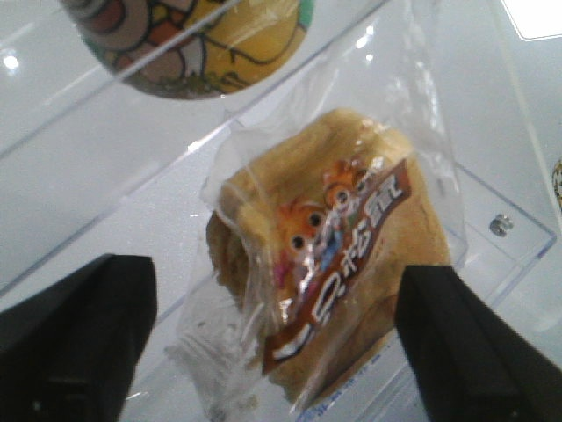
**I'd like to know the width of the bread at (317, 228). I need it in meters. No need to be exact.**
0.07 meters

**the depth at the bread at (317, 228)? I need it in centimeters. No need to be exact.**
12 centimeters

